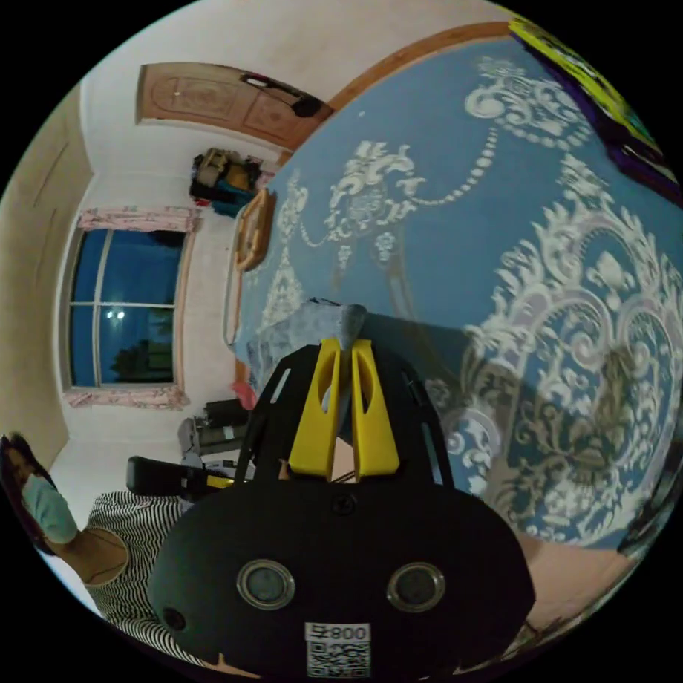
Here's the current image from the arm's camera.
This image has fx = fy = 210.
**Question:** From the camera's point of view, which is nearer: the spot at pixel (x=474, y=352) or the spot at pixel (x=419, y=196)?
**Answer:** the spot at pixel (x=474, y=352)

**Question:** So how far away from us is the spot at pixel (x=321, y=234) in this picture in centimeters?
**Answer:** 60.9 cm

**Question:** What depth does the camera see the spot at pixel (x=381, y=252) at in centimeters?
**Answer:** 42.4 cm

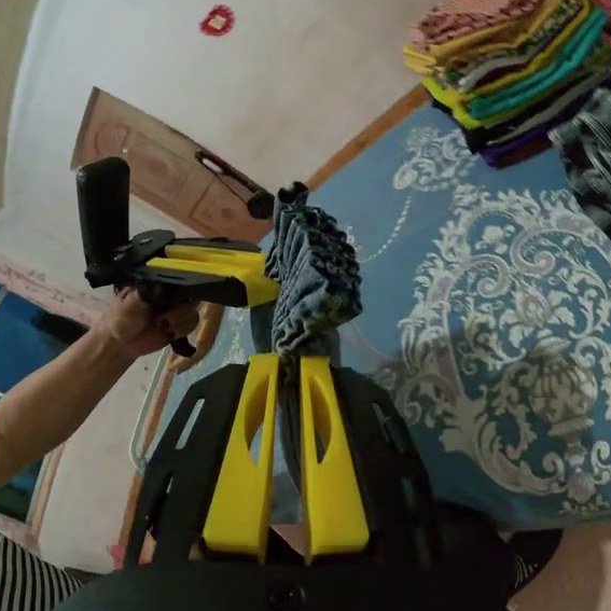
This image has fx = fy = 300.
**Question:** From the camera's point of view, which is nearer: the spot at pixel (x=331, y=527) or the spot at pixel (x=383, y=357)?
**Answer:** the spot at pixel (x=331, y=527)

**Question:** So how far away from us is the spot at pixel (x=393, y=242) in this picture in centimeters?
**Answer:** 69.6 cm

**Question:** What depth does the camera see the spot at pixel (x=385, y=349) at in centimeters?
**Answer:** 54.3 cm

